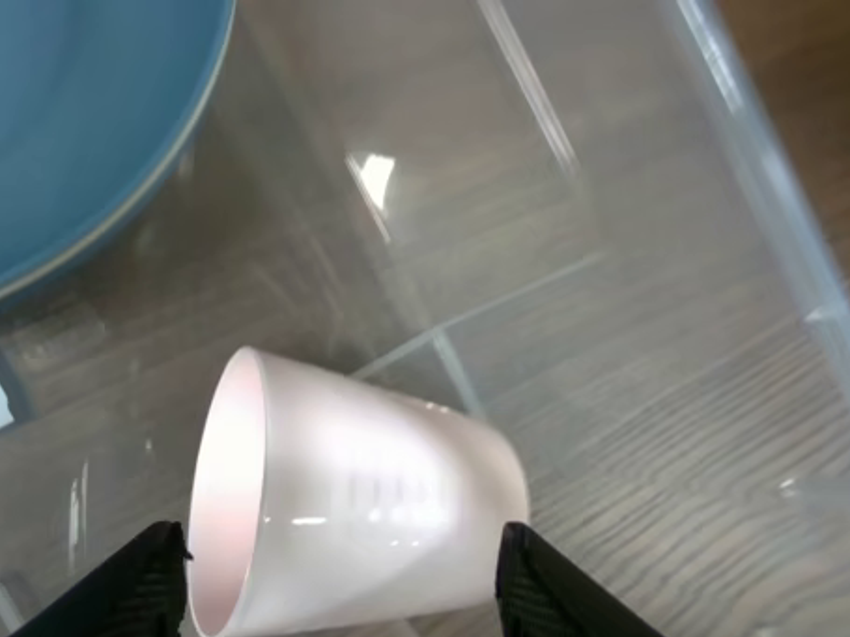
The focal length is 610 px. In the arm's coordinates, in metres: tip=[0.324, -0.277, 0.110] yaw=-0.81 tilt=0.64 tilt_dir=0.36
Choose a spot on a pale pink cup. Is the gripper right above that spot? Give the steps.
Pale pink cup: at (363, 486)
Spot straight below the gripper: (294, 517)
Gap right in the picture: about 0.016 m
Gap up in the picture: about 0.005 m
Picture right, in the arm's axes = (cos(yaw), sin(yaw)) = (cos(-0.81), sin(-0.81)) = (0.689, -0.724)
Picture up, in the arm's axes = (-sin(yaw), cos(yaw)) = (0.724, 0.689)
Move = gap right * picture right + gap up * picture up = 0.016 * (0.689, -0.724) + 0.005 * (0.724, 0.689) = (0.015, -0.008) m
New position = tip + move = (0.324, -0.277) + (0.015, -0.008) = (0.339, -0.285) m
Distance to move = sqrt(0.015^2 + (-0.008)^2) = 0.017 m
Lined up (within 0.02 m)? 0.017 < 0.02, so yes
